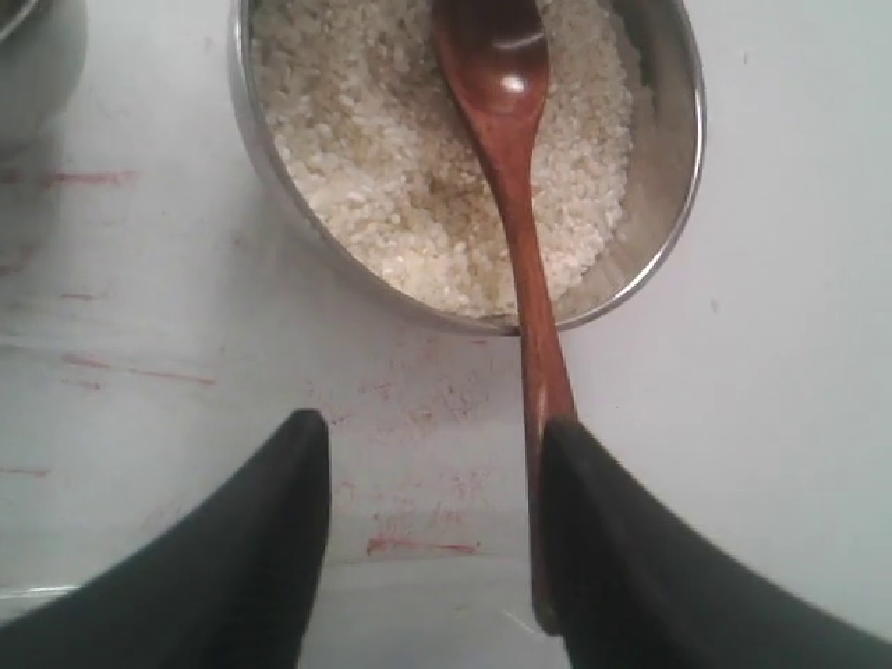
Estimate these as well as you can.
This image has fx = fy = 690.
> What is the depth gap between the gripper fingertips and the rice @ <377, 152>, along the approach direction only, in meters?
0.093 meters or so.
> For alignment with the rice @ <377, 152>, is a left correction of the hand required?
yep
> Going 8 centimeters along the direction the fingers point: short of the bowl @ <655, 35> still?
yep
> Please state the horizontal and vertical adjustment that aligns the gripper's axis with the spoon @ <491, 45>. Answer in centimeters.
Aligning the claw with the spoon @ <491, 45> in gripper coordinates takes 1.5 centimeters to the right and 7.2 centimeters up.
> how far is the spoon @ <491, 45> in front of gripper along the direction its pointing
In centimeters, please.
Roughly 11.4 centimeters ahead of the tips.
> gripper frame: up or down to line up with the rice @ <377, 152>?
In the tool frame, pointing straight at the rice @ <377, 152> requires the gripper to move up.
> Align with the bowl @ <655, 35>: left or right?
Right, as far as I can tell.
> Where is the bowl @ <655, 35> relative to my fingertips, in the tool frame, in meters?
Using the gripper's own axes, the move from the fingertips to the bowl @ <655, 35> is 0.070 meters to the right, 0.075 meters up and 0.136 meters forward.
